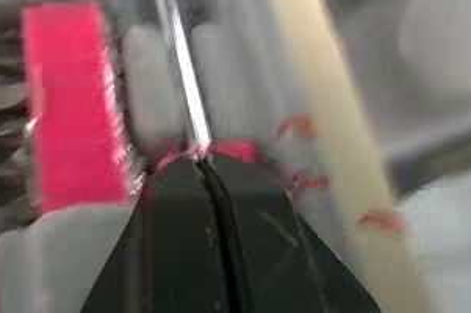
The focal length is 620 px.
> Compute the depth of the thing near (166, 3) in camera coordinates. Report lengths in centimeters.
about 12.9 cm
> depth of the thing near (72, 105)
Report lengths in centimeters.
about 11.2 cm
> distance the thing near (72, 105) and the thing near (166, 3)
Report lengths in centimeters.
about 3.3 cm
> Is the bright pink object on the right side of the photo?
No, it's on the left.
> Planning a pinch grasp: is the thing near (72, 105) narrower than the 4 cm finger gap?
yes
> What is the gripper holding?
It seems to be holding a thin, shiny metal rod between its dark fingertips.
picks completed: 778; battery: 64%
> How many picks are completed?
778 picks
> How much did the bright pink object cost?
The photo can't tell me what the pink object cost.
